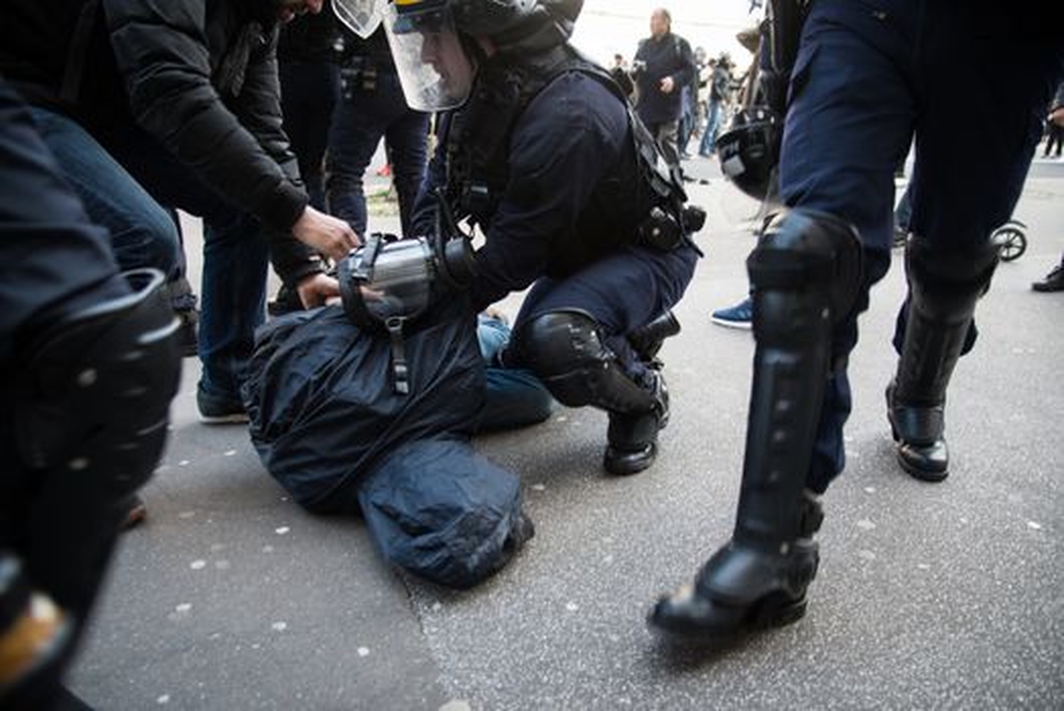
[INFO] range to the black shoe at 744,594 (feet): 5.4
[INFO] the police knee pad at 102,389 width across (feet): 0.6
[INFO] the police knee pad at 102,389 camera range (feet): 4.2
